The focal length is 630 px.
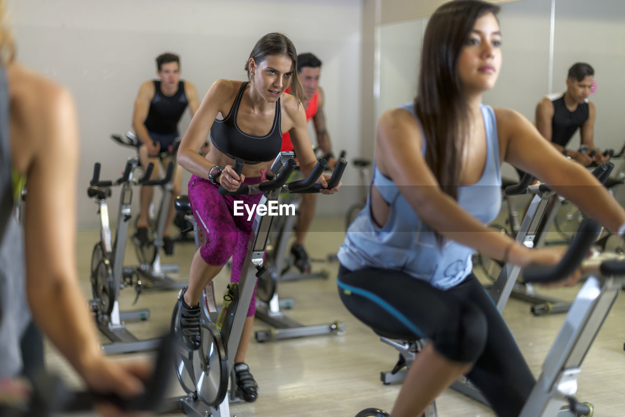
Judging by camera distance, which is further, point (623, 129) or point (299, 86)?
point (623, 129)

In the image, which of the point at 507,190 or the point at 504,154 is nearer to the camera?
the point at 504,154

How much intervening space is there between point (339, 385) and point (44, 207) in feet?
7.22

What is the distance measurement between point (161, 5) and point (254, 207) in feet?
14.9

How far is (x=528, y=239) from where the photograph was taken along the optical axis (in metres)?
2.90

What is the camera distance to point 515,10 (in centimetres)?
515

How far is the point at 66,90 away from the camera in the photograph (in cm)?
87

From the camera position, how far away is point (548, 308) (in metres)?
3.94

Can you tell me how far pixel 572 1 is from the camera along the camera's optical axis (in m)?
4.78

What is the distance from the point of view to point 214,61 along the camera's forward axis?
502cm

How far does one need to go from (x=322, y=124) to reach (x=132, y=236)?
1.93 meters

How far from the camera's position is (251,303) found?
2674 mm

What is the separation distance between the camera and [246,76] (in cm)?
264

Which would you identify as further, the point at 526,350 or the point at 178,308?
the point at 526,350

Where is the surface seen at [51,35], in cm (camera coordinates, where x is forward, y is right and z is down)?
(598, -249, -165)

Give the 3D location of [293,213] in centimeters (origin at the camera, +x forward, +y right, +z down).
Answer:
(257, -8, 2)

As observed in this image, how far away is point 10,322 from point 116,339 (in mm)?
2575

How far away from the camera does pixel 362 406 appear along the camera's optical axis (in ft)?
8.50

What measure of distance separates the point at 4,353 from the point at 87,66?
566cm

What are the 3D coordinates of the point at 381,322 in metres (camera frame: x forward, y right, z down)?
(1.38, 0.15, 0.25)

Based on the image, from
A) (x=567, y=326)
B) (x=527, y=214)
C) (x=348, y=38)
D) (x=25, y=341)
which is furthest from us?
(x=348, y=38)

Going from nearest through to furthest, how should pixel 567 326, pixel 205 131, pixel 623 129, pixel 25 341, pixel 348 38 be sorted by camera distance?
pixel 25 341 → pixel 567 326 → pixel 205 131 → pixel 623 129 → pixel 348 38

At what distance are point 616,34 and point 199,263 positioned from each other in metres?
3.57
